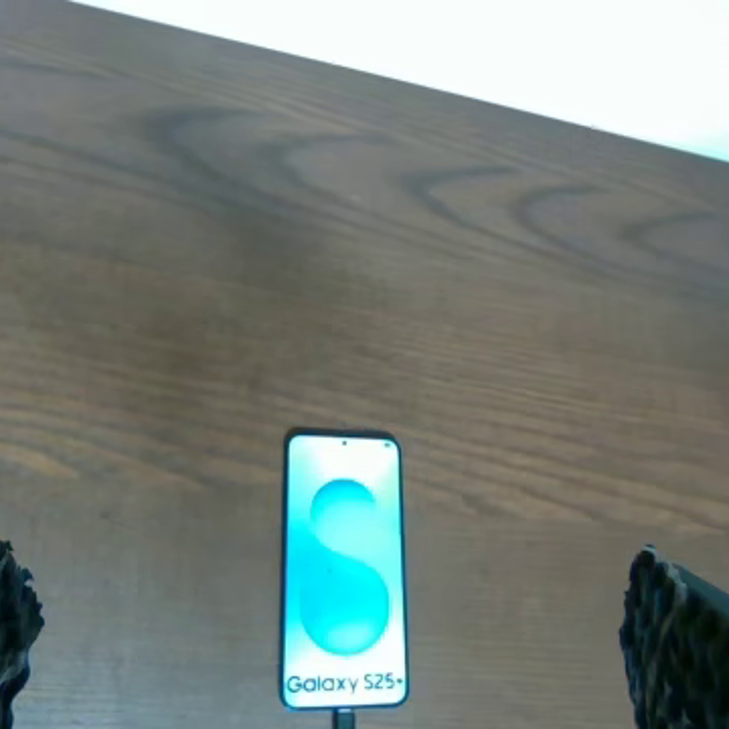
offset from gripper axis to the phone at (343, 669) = right by 0.4 centimeters / down by 25.2 centimeters
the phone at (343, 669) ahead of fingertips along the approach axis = 19.2 centimeters
